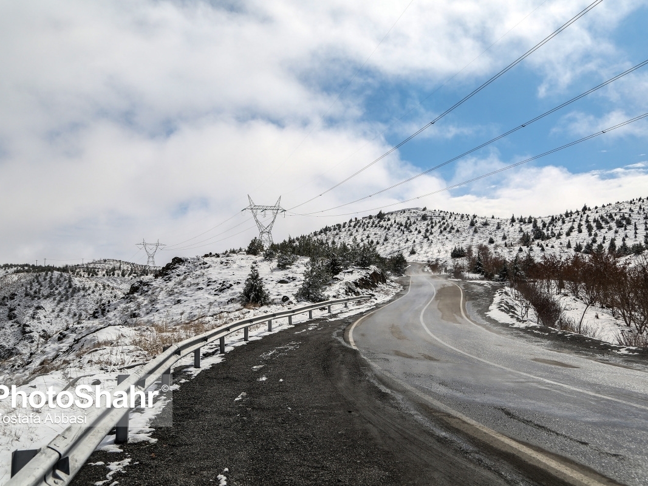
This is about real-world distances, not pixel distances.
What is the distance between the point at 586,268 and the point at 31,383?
29202 millimetres

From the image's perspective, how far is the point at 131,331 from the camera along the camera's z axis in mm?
14074

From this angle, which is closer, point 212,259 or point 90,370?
point 90,370

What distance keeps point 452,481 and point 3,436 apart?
4.63m

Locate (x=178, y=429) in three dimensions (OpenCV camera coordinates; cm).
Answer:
(-169, 218, 424)

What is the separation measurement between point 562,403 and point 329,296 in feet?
74.1

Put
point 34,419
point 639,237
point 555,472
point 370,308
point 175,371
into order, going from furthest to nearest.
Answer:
point 639,237
point 370,308
point 175,371
point 34,419
point 555,472

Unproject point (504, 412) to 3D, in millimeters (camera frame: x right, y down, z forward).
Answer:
(2385, 2249, 4852)

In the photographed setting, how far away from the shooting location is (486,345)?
10933 mm

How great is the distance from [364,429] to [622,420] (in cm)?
317

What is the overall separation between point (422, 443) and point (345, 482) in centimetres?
119

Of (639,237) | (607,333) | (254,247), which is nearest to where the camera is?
(607,333)

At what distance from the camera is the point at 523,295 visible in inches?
953

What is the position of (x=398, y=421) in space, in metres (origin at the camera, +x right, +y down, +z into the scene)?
(0.91, 2.22, 4.54)

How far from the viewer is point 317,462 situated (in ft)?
11.2

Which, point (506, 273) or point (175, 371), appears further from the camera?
point (506, 273)

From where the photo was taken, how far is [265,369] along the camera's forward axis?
24.8 feet

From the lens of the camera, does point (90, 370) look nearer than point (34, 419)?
No

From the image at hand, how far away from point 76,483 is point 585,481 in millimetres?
4217

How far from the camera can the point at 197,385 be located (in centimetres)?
635

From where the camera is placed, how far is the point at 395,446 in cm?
380

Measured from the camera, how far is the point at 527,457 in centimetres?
352

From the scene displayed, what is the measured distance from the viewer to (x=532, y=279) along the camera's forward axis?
2728 cm
